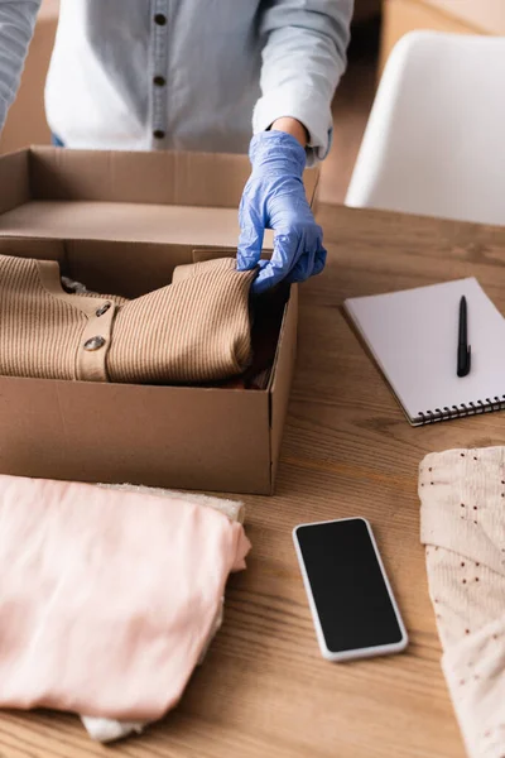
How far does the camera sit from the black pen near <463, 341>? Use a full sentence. From where the picture was taken, the black pen near <463, 341> is about 1169 mm away.
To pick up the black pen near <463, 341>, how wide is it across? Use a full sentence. To grasp the black pen near <463, 341>, the gripper must open about 10 mm.
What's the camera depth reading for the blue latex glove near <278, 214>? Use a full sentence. The blue latex glove near <278, 214> lies at roughly 1144 mm from the camera.
